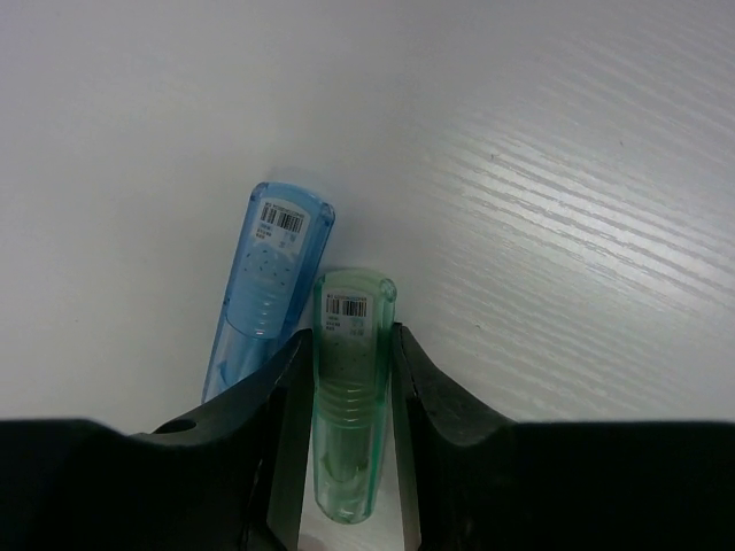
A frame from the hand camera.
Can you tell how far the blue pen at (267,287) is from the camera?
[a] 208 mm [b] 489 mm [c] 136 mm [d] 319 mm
c
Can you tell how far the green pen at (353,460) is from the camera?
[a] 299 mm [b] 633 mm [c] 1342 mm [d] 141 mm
d
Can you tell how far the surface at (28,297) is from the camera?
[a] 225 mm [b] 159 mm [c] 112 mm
b
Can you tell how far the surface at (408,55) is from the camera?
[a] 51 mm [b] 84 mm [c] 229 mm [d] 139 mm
d
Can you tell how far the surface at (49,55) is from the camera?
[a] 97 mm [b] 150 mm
b
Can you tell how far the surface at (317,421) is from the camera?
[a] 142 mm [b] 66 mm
a
